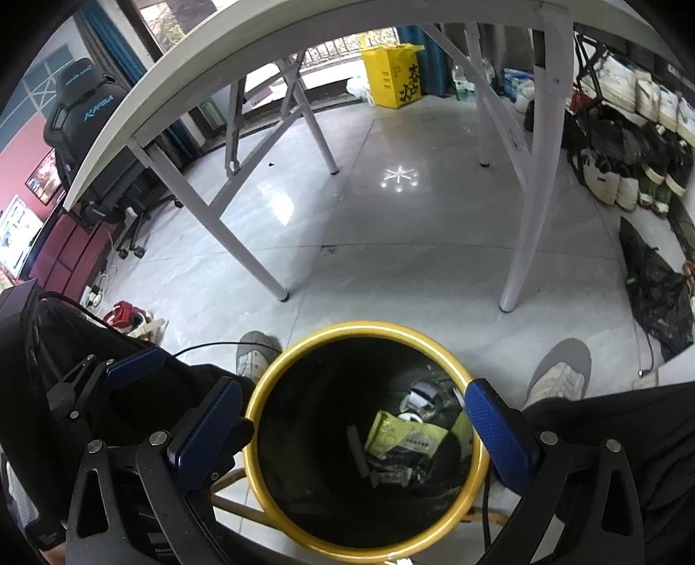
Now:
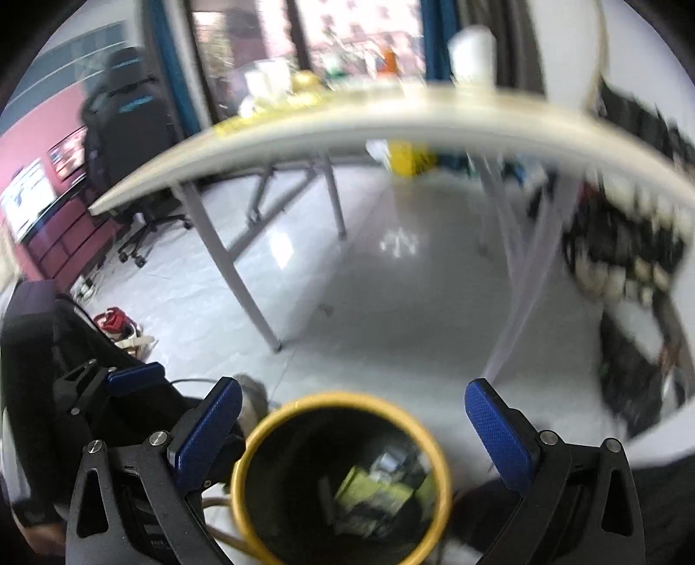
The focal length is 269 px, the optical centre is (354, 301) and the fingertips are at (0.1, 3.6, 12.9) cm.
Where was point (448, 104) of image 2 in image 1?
out of view
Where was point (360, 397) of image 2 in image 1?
[373, 324]
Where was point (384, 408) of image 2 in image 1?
[401, 333]
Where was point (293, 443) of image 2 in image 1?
[311, 391]
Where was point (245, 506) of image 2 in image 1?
[261, 477]
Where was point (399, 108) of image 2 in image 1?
out of view
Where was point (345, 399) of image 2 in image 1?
[357, 328]
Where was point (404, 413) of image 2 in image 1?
[424, 336]
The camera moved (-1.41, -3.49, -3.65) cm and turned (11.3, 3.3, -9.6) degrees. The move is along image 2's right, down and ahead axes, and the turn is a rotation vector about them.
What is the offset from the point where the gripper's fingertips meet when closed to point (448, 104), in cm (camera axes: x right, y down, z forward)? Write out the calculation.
Match in image 1: out of view, so can't triangulate
Depth by eye ≈ 13.2 cm
Right of the camera ≈ 6.1 cm
Down from the camera ≈ -12.8 cm
Offset = (right, down, depth) - fingertips = (6.1, -12.8, 13.2) - (0.1, 3.6, 12.9) = (6.0, -16.4, 0.3) cm
Between the fingers? no
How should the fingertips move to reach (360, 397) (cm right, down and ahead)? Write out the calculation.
Match in image 1: (373, 324)
Lens distortion: too large to triangulate
Depth by eye ≈ 29.0 cm
Right of the camera ≈ 0.6 cm
Down from the camera ≈ 10.8 cm
Offset = (right, down, depth) - fingertips = (0.6, 10.8, 29.0) - (0.1, 3.6, 12.9) = (0.5, 7.2, 16.1) cm
Between the fingers? no
